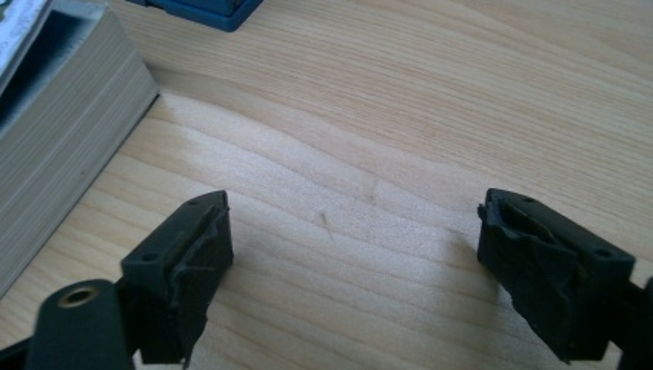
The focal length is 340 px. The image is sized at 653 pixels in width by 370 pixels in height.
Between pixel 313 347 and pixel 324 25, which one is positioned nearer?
pixel 313 347

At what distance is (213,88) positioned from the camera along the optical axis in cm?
13.5

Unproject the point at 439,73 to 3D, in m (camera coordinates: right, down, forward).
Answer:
(0.048, -0.047, 0.140)

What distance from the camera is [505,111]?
0.130 metres

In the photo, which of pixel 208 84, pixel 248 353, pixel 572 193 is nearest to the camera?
pixel 248 353

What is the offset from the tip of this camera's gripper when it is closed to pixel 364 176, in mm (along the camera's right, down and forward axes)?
(4, -11, 3)

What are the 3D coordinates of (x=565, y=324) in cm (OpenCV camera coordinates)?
(4.5, 2.6, 6.2)

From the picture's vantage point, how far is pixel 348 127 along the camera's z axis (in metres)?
0.126

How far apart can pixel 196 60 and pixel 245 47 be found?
0.072ft

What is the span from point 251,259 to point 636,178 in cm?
13.4

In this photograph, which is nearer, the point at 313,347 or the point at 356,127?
the point at 313,347

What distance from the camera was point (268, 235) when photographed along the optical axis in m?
0.105

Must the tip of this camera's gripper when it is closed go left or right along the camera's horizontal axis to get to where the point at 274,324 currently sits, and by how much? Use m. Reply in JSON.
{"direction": "left", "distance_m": 0.023}

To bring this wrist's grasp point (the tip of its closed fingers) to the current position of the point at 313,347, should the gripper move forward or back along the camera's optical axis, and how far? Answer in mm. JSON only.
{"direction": "back", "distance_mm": 23}

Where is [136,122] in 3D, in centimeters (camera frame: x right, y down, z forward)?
(-7.1, -2.4, 12.4)

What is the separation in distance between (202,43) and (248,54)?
0.90 inches

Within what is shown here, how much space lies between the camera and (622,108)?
131mm

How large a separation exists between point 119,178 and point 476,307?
0.122 meters

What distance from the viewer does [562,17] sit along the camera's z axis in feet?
0.524

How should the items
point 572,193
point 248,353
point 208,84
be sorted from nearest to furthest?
point 248,353 → point 572,193 → point 208,84

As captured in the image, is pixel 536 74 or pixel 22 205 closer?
pixel 22 205

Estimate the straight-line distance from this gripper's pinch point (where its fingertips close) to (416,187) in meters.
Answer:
0.023

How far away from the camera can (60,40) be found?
0.302 ft

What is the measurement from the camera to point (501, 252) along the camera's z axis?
7.9 cm

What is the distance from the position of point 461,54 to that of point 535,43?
0.117ft

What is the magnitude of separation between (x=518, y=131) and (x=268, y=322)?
11.1 centimetres

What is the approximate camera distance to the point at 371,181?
0.115 metres
